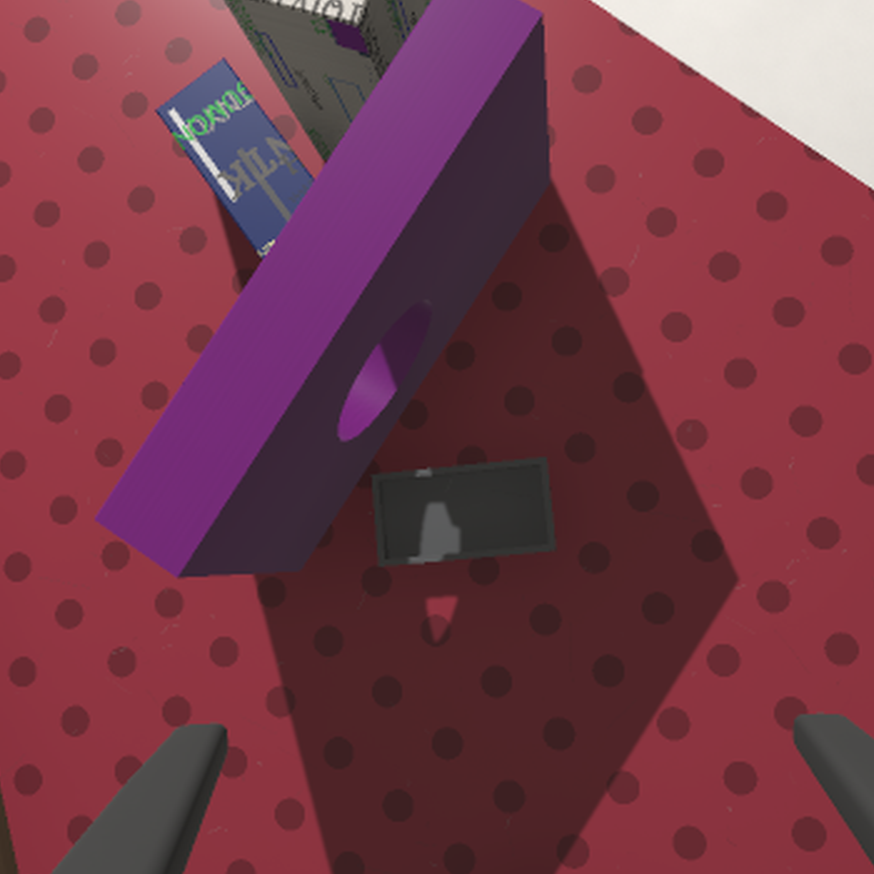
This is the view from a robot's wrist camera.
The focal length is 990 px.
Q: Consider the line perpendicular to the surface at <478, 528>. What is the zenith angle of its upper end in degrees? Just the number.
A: 0
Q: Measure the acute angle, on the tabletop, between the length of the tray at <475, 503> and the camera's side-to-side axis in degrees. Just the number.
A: 5
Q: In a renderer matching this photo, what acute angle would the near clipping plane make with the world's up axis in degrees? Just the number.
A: 80
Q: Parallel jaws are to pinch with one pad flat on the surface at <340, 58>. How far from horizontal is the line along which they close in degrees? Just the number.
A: 0
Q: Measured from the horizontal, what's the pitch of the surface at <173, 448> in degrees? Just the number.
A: 0
